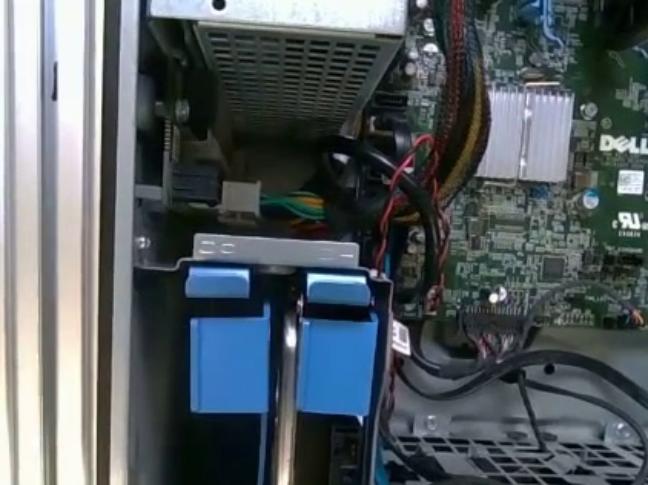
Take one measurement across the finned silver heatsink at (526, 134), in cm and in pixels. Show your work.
True size ~ 4.3 cm
Edges: (522, 180), (530, 90)
Apparent size = sqrt((530 - 522)**2 + (180 - 90)**2) = 90 px
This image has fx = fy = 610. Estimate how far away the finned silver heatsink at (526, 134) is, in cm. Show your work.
Distance = focal length * true size / apparent size = 610 * 4.3 / 90 = 29.1 cm
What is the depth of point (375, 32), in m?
0.148
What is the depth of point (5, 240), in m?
0.303
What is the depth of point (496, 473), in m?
0.268
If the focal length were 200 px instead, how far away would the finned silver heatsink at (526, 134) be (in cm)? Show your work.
Distance = focal length * true size / apparent size = 200 * 4.3 / 90 = 9.6 cm
